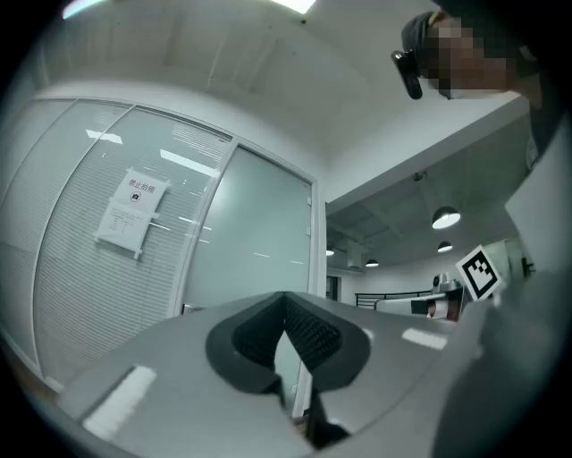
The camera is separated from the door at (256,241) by 35 inches.
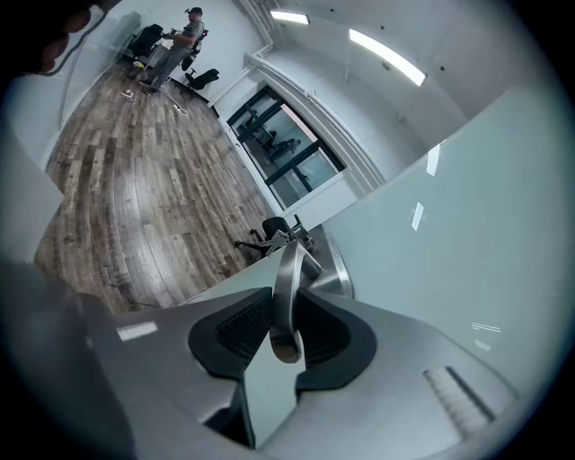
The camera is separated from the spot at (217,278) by 41 inches.
